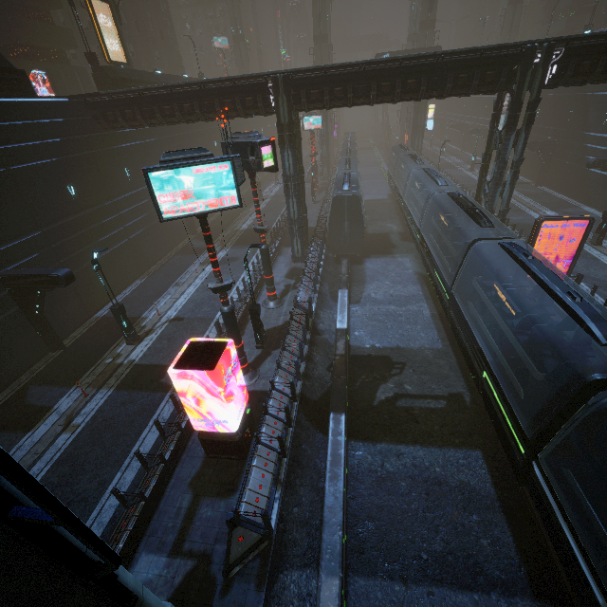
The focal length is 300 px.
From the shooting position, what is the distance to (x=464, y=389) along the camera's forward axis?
14000 mm

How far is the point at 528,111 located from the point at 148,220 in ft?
89.2

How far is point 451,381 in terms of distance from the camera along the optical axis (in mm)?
14422

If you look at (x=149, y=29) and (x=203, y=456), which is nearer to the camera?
(x=203, y=456)

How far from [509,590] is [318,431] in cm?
711

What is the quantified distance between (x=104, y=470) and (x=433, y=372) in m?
14.5

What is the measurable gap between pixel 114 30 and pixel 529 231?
123 feet

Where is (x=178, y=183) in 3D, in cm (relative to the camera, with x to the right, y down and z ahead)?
(-369, -355, 898)

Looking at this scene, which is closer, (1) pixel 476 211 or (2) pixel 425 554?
(2) pixel 425 554

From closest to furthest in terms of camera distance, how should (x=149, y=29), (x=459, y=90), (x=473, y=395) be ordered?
(x=473, y=395), (x=459, y=90), (x=149, y=29)

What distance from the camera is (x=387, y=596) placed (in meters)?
8.42

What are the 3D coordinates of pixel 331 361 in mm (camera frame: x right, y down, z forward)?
(1484, 3093, 16094)

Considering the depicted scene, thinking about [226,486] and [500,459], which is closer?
[226,486]

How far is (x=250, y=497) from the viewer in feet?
30.3

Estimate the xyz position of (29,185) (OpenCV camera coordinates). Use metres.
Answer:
(-14.64, -6.32, 16.23)

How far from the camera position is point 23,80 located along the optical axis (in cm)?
1619

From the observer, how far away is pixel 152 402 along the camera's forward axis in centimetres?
1348

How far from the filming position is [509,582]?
8.44 m

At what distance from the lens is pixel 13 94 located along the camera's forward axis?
52.2ft

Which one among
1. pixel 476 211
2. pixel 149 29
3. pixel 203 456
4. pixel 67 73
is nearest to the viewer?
pixel 203 456

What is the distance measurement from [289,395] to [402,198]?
80.5 ft

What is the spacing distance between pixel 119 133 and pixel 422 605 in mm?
30028

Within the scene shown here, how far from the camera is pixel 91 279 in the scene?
65.9ft
